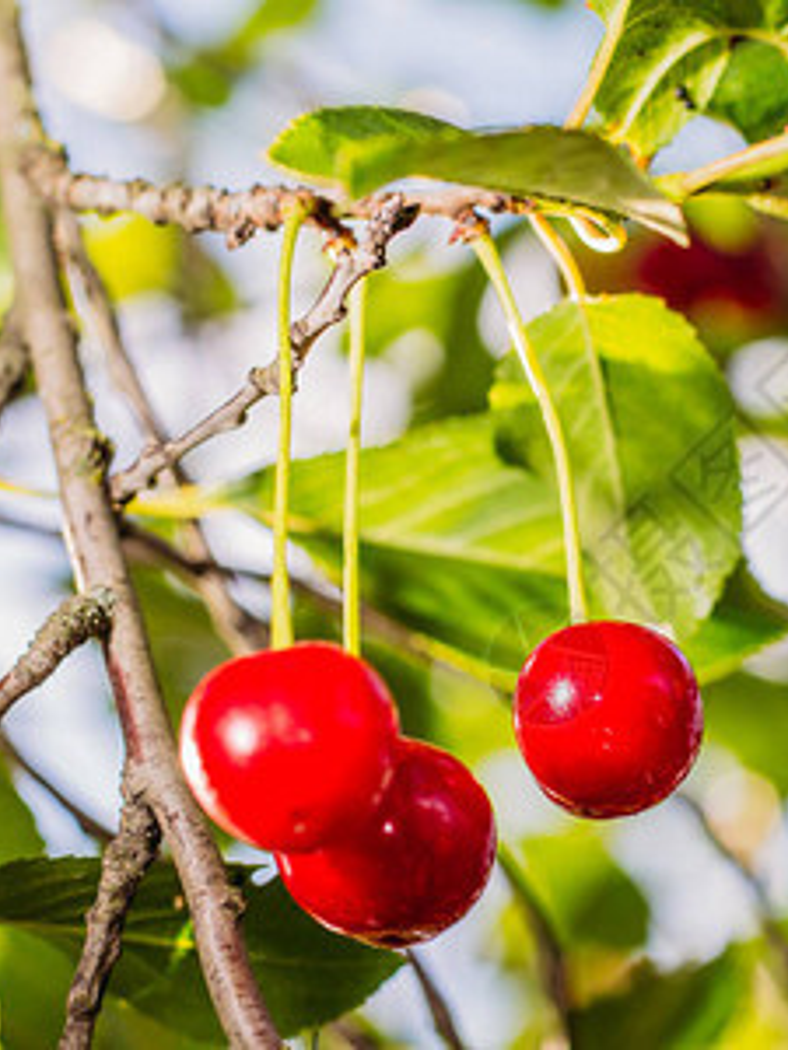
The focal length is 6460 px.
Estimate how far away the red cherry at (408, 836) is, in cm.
62.2
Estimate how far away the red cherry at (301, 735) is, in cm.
60.5
